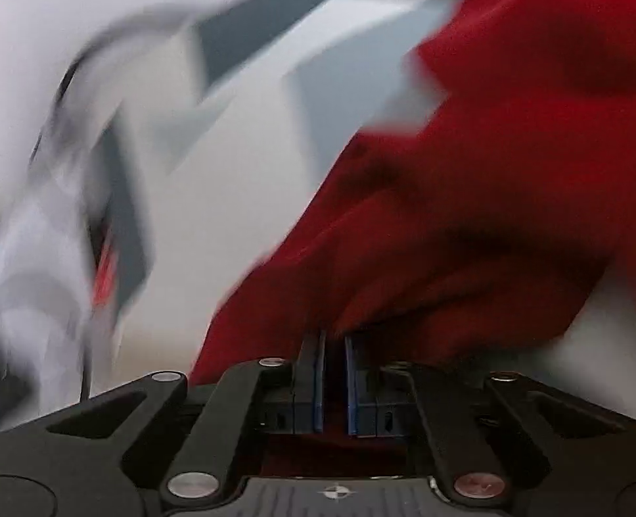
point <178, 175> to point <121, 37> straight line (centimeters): 15.8
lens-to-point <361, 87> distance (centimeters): 18.8
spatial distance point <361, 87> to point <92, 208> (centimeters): 16.1
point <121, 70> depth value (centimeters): 29.5
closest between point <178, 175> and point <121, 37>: point <178, 175>
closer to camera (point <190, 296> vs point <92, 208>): point <190, 296>
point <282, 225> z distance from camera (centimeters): 17.9
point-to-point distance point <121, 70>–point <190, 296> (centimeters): 19.3
